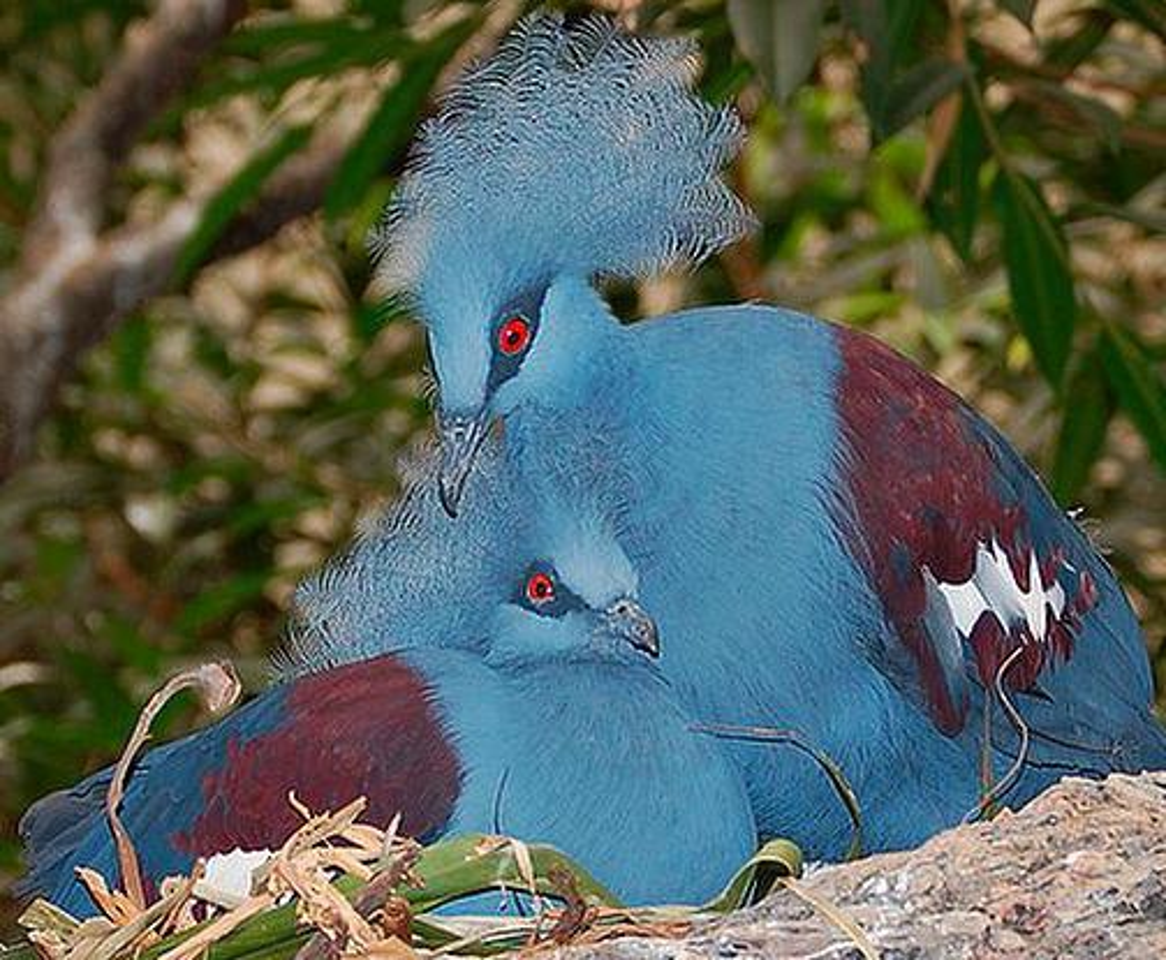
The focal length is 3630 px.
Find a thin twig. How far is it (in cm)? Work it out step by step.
Pixel: (216, 702)
Opposite edges: (123, 889), (202, 665)
Apparent size = √((202 − 123)² + (889 − 665)²) = 238 px
Real size ≈ 8.4 cm
Distance from the camera = focal length × real size / apparent size = 3630 × 8.4 / 238 = 128.1 cm
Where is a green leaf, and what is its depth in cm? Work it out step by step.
Pixel: (493, 873)
Opposite edges: (415, 868), (618, 901)
Apparent size = √((618 − 415)² + (901 − 868)²) = 206 px
Real size ≈ 6.6 cm
Distance from the camera = focal length × real size / apparent size = 3630 × 6.6 / 206 = 116.3 cm
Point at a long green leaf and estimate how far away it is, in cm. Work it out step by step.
Pixel: (1037, 274)
Opposite edges: (1012, 172), (1058, 387)
Apparent size = √((1058 − 1012)² + (387 − 172)²) = 220 px
Real size ≈ 10.9 cm
Distance from the camera = focal length × real size / apparent size = 3630 × 10.9 / 220 = 179.8 cm
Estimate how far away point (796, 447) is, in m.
1.444
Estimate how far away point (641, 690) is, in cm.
137.4
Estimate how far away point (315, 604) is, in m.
1.499
